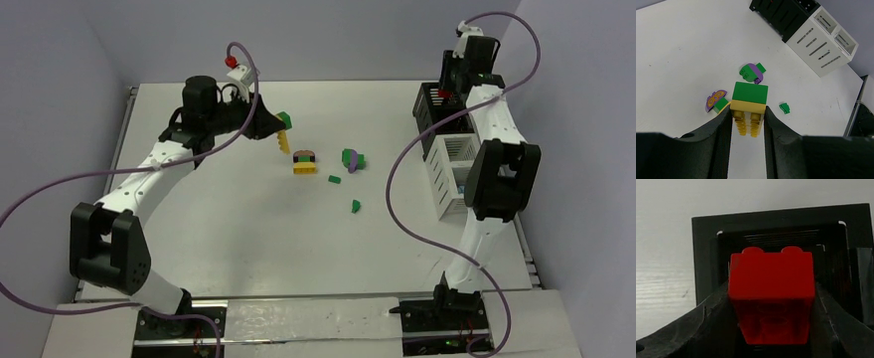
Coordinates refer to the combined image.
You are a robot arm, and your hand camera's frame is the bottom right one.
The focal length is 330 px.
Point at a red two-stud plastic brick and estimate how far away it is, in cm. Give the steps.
Position in the image: (772, 284)
Edge pixels: (728, 295), (814, 295)
Size in pixels = 814 − 728 = 86 px
True size ≈ 3.2 cm
Distance from the camera = focal length × true size ÷ size in pixels = 330 × 3.2 ÷ 86 = 12.3 cm
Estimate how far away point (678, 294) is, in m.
0.318
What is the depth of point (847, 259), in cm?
19.6
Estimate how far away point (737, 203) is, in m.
0.327
